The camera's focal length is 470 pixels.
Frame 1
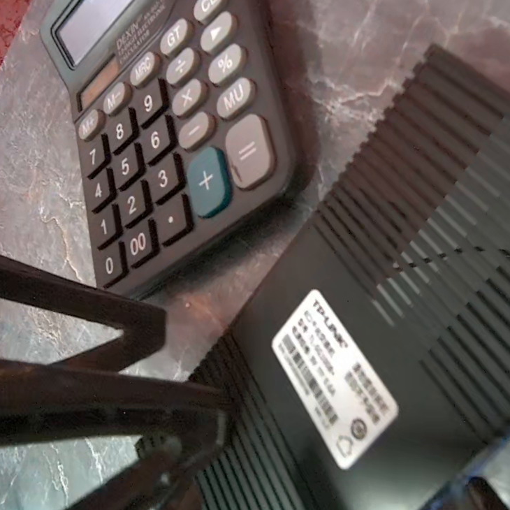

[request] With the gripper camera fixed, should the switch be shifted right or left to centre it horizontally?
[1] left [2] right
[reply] 1
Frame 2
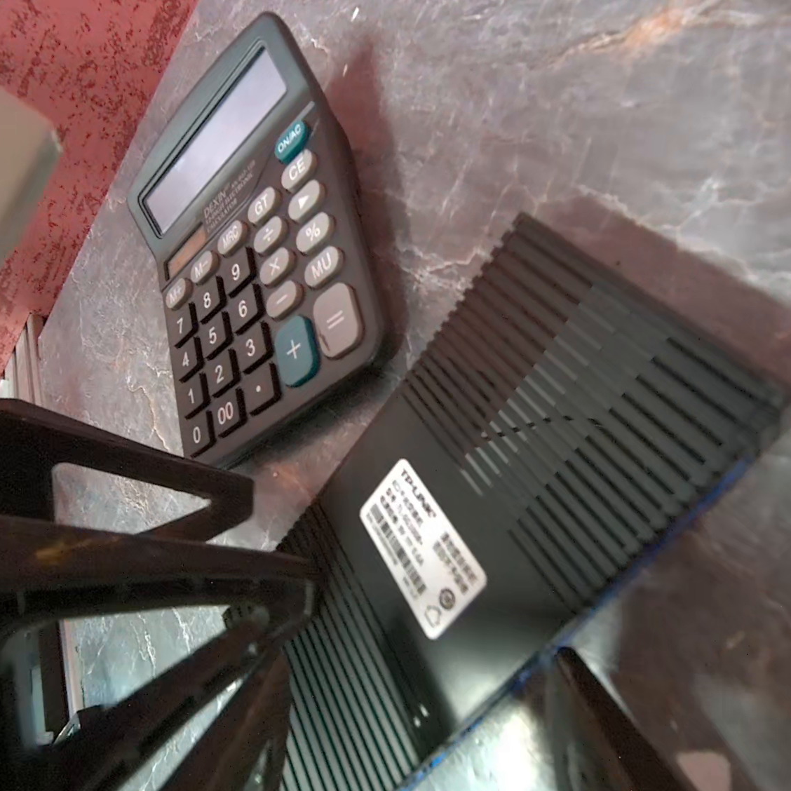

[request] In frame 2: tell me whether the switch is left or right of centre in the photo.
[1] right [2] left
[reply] 1
